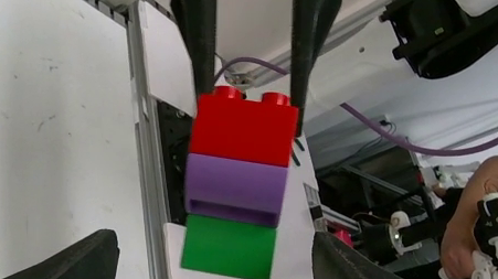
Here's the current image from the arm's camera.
The TCP must translate sideways to align with the red-on-green brick at (232, 248), by 0.7 cm to the right.
The depth of the red-on-green brick at (232, 248) is 14.6 cm.
